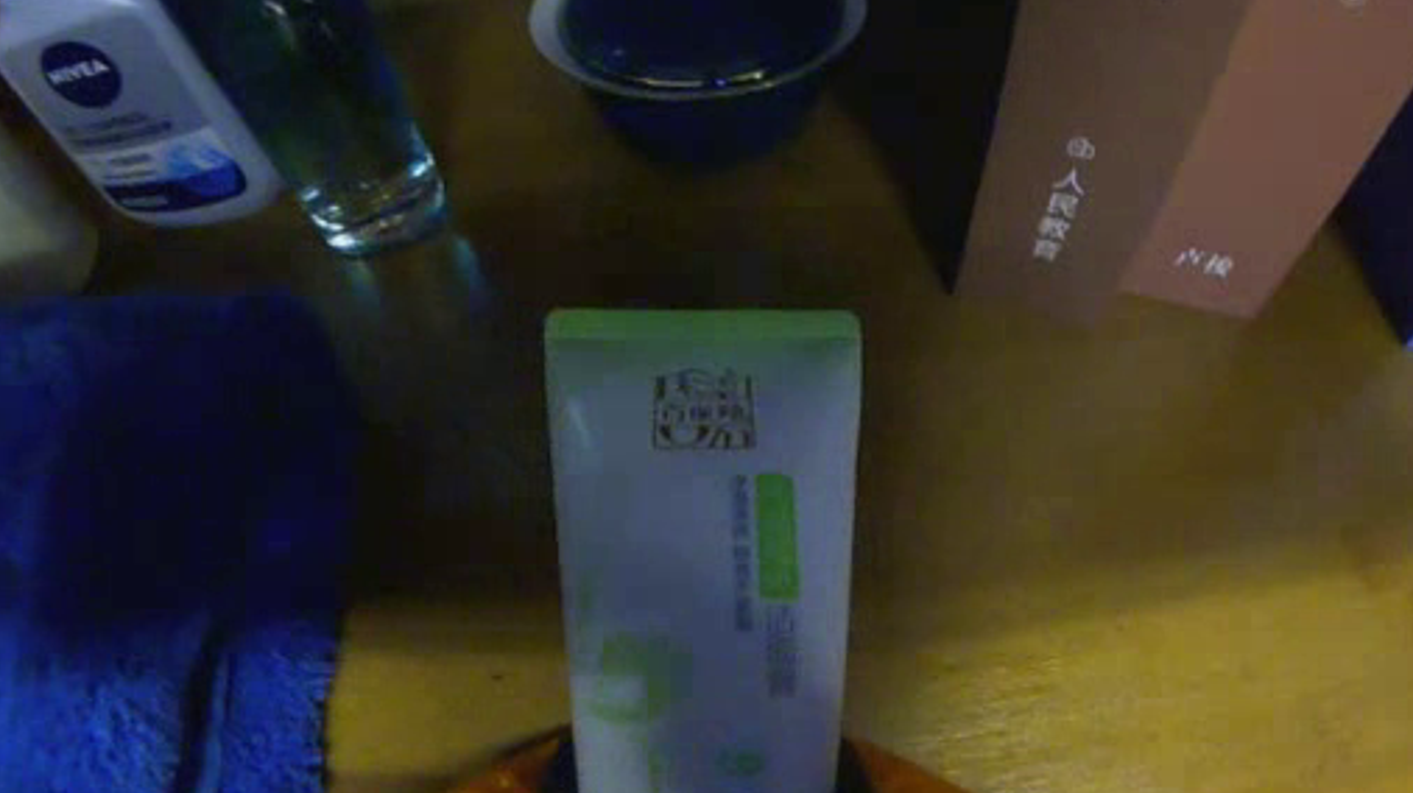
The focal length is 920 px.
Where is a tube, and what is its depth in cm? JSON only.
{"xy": [699, 400], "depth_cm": 10.9}
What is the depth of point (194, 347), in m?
0.148
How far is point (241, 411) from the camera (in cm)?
15.5
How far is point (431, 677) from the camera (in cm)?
16.0
